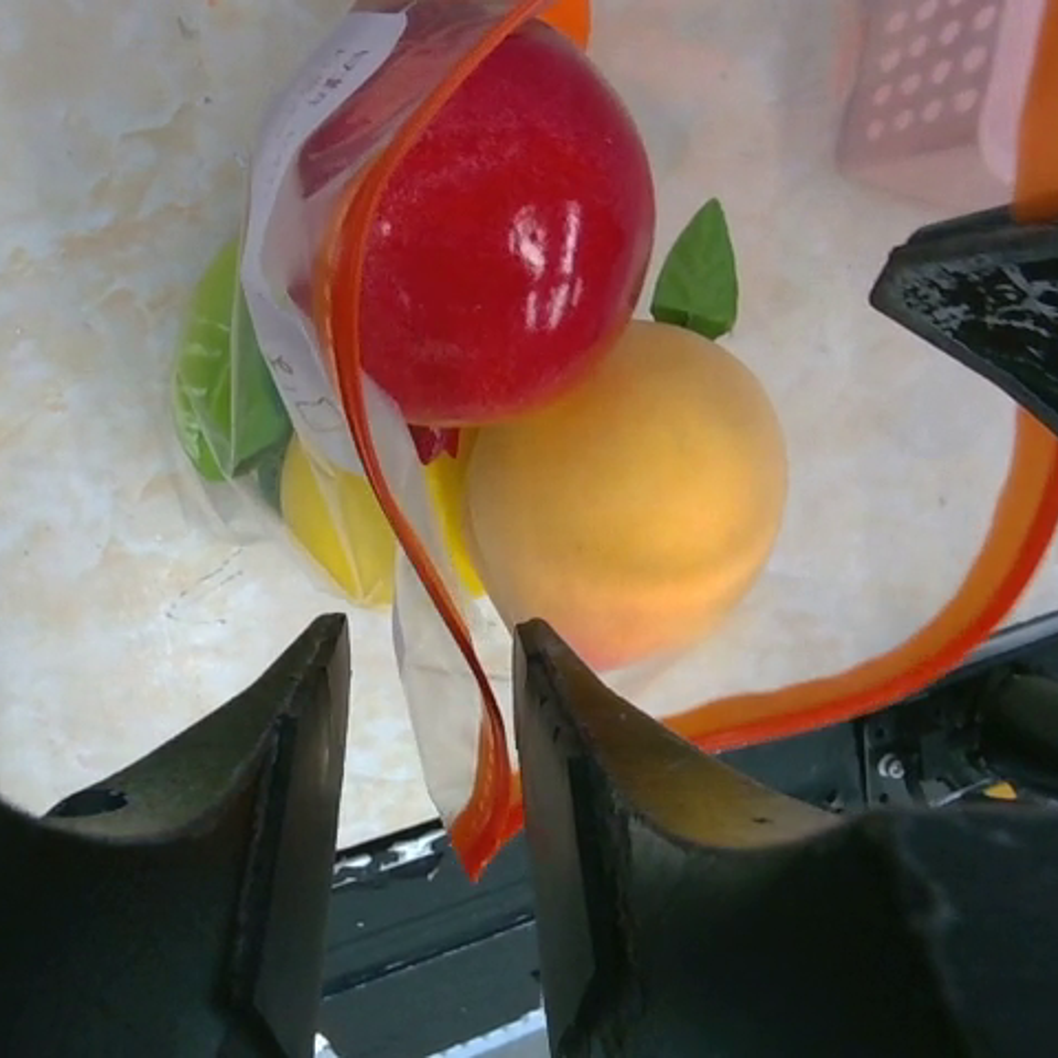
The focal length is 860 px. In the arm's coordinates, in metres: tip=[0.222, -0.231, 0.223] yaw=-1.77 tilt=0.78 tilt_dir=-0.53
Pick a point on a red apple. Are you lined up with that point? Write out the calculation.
Red apple: pixel (516, 214)
Spot straight below the gripper: (278, 508)
Offset right in the image ≈ 0.013 m
Offset up in the image ≈ 0.072 m
Image right, in the arm's axes = (cos(yaw), sin(yaw)) = (cos(-1.77), sin(-1.77)) = (-0.198, -0.980)
Image up, in the arm's axes = (-sin(yaw), cos(yaw)) = (0.980, -0.198)
Move = offset right × image right + offset up × image up = 0.013 × (-0.198, -0.980) + 0.072 × (0.980, -0.198) = (0.068, -0.027) m
New position = tip + move = (0.222, -0.231) + (0.068, -0.027) = (0.290, -0.258) m
Length of the move = √(0.068² + (-0.027)²) = 0.073 m
Lined up (within 0.02 m)? 0.073 ≥ 0.02, so no
